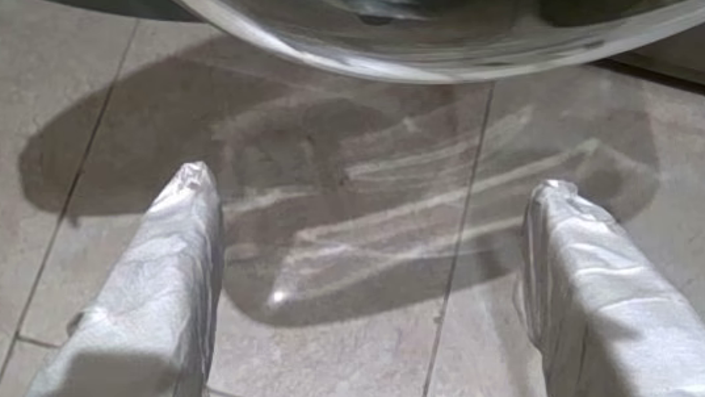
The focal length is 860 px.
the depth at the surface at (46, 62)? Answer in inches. 30.3 in
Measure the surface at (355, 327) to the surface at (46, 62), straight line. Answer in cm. 36.8 cm
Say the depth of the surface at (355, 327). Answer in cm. 70.4 cm
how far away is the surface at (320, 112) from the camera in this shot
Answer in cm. 77.7 cm
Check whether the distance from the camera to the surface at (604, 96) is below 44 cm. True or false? false
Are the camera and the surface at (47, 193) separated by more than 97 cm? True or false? false
